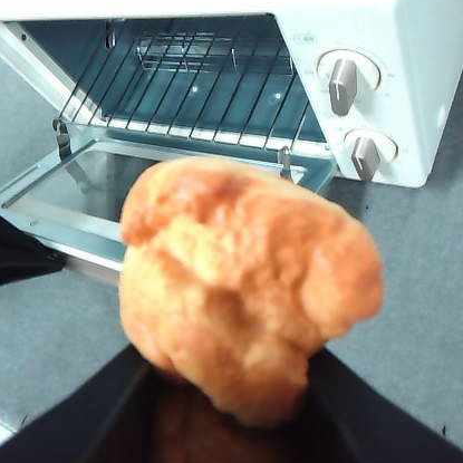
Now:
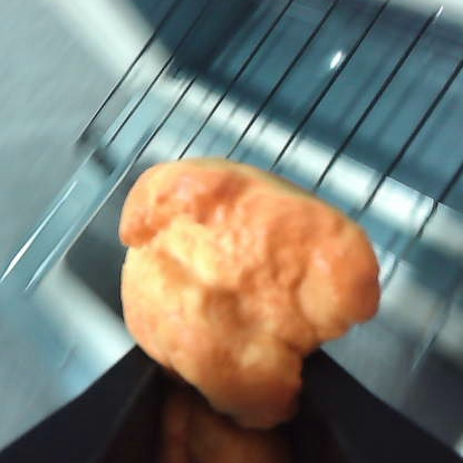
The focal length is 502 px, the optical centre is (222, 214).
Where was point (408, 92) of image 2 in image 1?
[237, 93]
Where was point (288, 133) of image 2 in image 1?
[178, 129]
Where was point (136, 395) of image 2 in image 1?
on the gripper
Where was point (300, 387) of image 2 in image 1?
on the gripper
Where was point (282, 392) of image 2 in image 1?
on the gripper
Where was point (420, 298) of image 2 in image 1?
hidden
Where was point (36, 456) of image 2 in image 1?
on the gripper
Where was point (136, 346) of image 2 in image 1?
on the gripper
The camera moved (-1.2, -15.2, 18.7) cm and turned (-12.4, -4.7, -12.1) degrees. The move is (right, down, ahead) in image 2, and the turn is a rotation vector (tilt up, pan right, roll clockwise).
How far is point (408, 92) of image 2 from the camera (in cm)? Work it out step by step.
In image 1: (237, 93)
Lens distortion: small
Without the rotation = (237, 93) rotated by (12.4, 4.7, 12.1) degrees = (321, -20)
Shift in y = -20 - 92 = -112 px
Pixels from centre = -20 - 214 = -234 px
Depth = (focal length * move down - pixels from centre * move ahead) / shift = (502 * (-15.2) - (-234) * 18.7) / (-112) = (-7630.4 - (-4375.8)) / (-112) = -3254.6 / (-112) = 29.1 cm
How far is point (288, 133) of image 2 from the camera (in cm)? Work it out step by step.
In image 1: (178, 129)
Lens distortion: small
Without the rotation = (178, 129) rotated by (12.4, 4.7, 12.1) degrees = (250, 9)
Shift in y = 9 - 133 = -124 px
Pixels from centre = 9 - 214 = -205 px
Depth = (focal length * move down - pixels from centre * move ahead) / shift = (502 * (-15.2) - (-205) * 18.7) / (-124) = (-7630.4 - (-3833.5)) / (-124) = -3796.9 / (-124) = 30.6 cm
